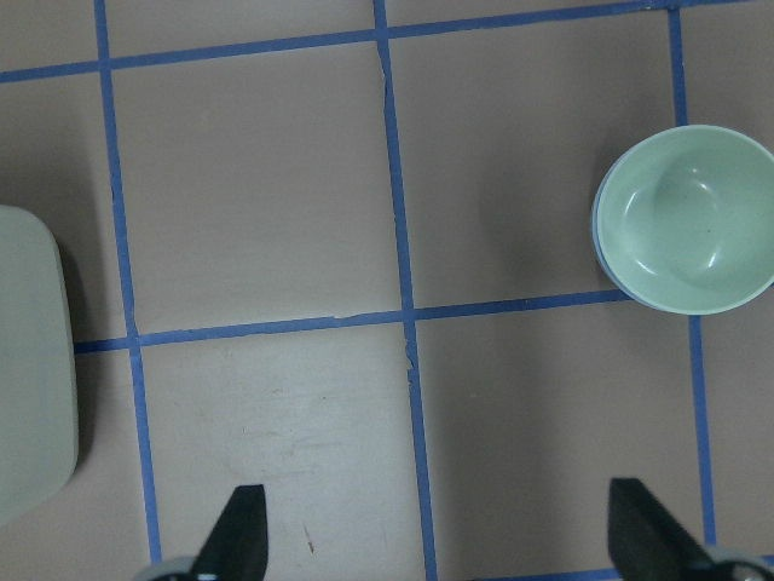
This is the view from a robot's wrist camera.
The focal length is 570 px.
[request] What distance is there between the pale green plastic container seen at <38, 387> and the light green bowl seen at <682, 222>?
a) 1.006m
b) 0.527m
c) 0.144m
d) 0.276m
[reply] b
